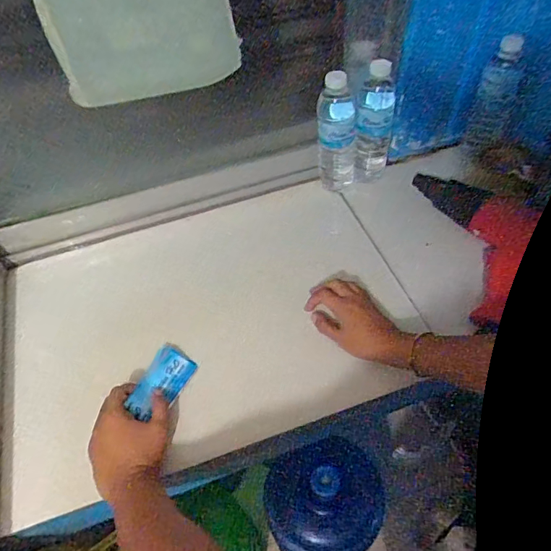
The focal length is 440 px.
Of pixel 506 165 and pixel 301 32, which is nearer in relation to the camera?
pixel 301 32

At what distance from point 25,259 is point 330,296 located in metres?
0.508

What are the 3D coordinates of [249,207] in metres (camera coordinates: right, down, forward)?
(-0.048, -0.124, 0.801)

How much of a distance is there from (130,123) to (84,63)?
0.345 ft

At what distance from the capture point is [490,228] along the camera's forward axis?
0.655 metres

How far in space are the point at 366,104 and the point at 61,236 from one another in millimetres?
553

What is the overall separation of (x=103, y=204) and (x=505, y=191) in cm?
64.3

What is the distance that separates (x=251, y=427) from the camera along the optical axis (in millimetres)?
546

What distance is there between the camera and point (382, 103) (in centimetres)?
71.4

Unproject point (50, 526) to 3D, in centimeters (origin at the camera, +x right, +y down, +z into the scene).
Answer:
(-26.8, 29.8, 52.0)

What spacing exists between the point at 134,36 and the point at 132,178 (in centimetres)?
22.2

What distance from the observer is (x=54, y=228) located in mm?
723

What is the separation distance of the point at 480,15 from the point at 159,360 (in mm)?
650

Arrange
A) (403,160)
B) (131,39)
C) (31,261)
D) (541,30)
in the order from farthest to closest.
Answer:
(403,160) → (31,261) → (541,30) → (131,39)

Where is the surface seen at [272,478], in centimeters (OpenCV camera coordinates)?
(-0.4, 26.5, 57.0)

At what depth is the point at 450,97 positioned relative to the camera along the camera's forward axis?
72.5cm

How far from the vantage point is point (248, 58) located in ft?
2.053

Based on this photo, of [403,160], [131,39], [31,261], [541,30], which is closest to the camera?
[131,39]

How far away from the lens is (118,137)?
66.1cm

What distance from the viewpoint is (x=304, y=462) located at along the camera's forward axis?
559 mm

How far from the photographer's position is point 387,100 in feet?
2.322

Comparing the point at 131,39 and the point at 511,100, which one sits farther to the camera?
the point at 511,100

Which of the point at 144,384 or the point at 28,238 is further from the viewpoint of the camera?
the point at 28,238
